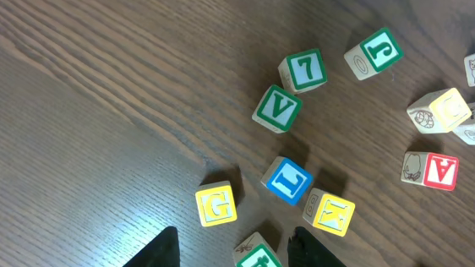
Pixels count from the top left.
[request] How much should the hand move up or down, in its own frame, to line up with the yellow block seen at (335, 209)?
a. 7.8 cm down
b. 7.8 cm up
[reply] a
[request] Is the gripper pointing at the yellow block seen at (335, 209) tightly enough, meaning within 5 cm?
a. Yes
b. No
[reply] b
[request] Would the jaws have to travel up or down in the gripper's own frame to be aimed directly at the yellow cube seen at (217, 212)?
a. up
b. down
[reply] b
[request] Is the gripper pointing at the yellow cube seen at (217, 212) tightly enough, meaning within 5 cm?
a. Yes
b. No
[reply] b
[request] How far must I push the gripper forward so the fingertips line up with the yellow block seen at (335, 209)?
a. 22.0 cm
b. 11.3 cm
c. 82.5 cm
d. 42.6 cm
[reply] b
